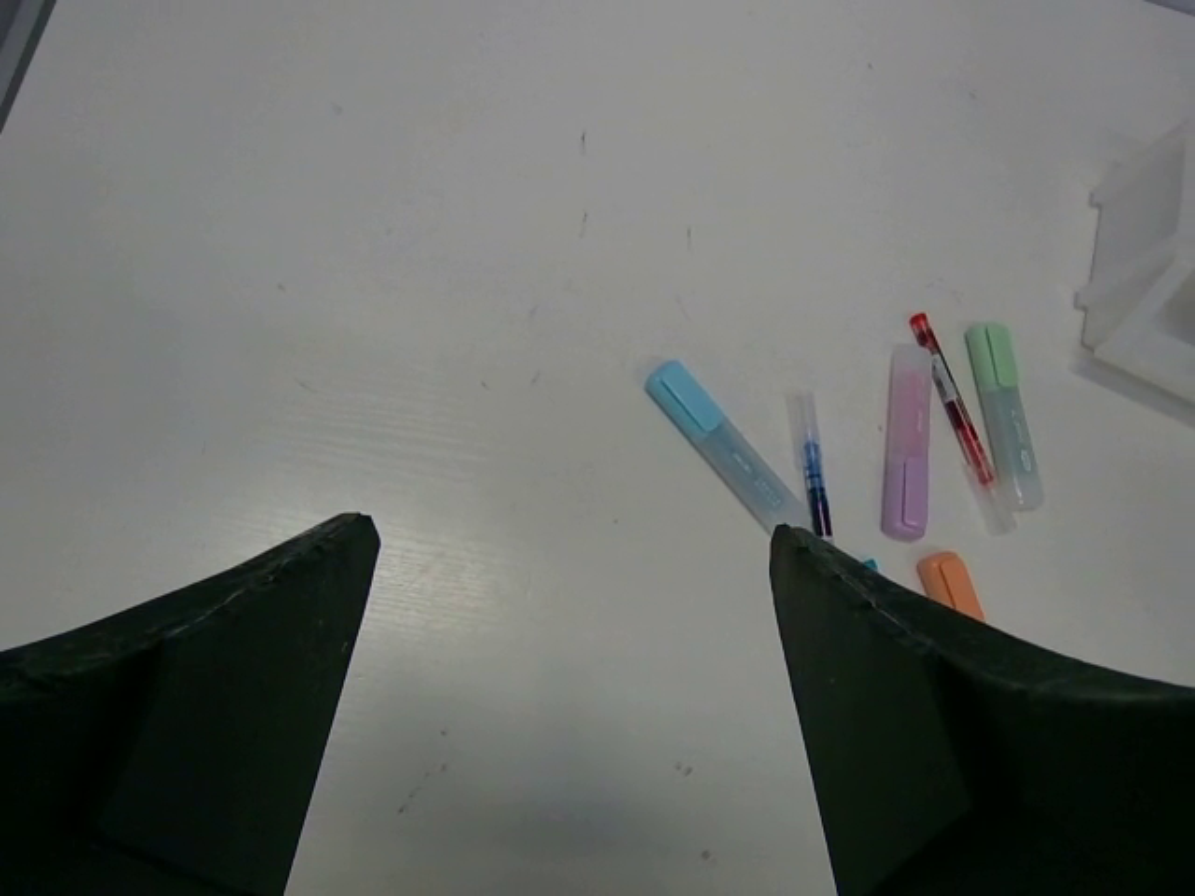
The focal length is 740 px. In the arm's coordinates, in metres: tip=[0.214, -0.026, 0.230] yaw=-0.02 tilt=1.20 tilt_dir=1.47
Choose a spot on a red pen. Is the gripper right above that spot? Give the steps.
Red pen: at (953, 400)
Spot straight below the gripper: (485, 621)
Error right in the picture ≈ 0.270 m
Error up in the picture ≈ 0.136 m
Picture right, in the arm's axes = (cos(yaw), sin(yaw)) = (cos(-0.02), sin(-0.02)) = (1.000, -0.020)
Picture up, in the arm's axes = (-sin(yaw), cos(yaw)) = (0.020, 1.000)
Move = error right × picture right + error up × picture up = 0.270 × (1.000, -0.020) + 0.136 × (0.020, 1.000) = (0.273, 0.131) m
Goal = tip + move = (0.214, -0.026) + (0.273, 0.131) = (0.487, 0.105) m
Distance to move = √(0.273² + 0.131²) = 0.303 m
Lined up (within 0.02 m)? 0.303 ≥ 0.02, so no
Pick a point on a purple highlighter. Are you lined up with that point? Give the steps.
Purple highlighter: at (910, 469)
Spot straight below the gripper: (485, 621)
Error right in the picture ≈ 0.230 m
Error up in the picture ≈ 0.089 m
Picture right, in the arm's axes = (cos(yaw), sin(yaw)) = (cos(-0.02), sin(-0.02)) = (1.000, -0.020)
Picture up, in the arm's axes = (-sin(yaw), cos(yaw)) = (0.020, 1.000)
Move = error right × picture right + error up × picture up = 0.230 × (1.000, -0.020) + 0.089 × (0.020, 1.000) = (0.232, 0.084) m
Goal = tip + move = (0.214, -0.026) + (0.232, 0.084) = (0.446, 0.058) m
Distance to move = √(0.232² + 0.084²) = 0.247 m
Lined up (within 0.02 m)? 0.247 ≥ 0.02, so no
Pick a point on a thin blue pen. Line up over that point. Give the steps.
Thin blue pen: at (813, 486)
Spot straight below the gripper: (485, 621)
Error right in the picture ≈ 0.174 m
Error up in the picture ≈ 0.078 m
Picture right, in the arm's axes = (cos(yaw), sin(yaw)) = (cos(-0.02), sin(-0.02)) = (1.000, -0.020)
Picture up, in the arm's axes = (-sin(yaw), cos(yaw)) = (0.020, 1.000)
Move = error right × picture right + error up × picture up = 0.174 × (1.000, -0.020) + 0.078 × (0.020, 1.000) = (0.176, 0.075) m
Goal = tip + move = (0.214, -0.026) + (0.176, 0.075) = (0.390, 0.049) m
Distance to move = √(0.176² + 0.075²) = 0.191 m
Lined up to begin with (within 0.02 m)? 0.191 ≥ 0.02, so no
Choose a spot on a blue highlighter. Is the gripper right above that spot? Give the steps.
Blue highlighter: at (719, 439)
Spot straight below the gripper: (485, 621)
Error right in the picture ≈ 0.117 m
Error up in the picture ≈ 0.097 m
Picture right, in the arm's axes = (cos(yaw), sin(yaw)) = (cos(-0.02), sin(-0.02)) = (1.000, -0.020)
Picture up, in the arm's axes = (-sin(yaw), cos(yaw)) = (0.020, 1.000)
Move = error right × picture right + error up × picture up = 0.117 × (1.000, -0.020) + 0.097 × (0.020, 1.000) = (0.119, 0.095) m
Goal = tip + move = (0.214, -0.026) + (0.119, 0.095) = (0.333, 0.069) m
Distance to move = √(0.119² + 0.095²) = 0.152 m
Lined up (within 0.02 m)? 0.152 ≥ 0.02, so no
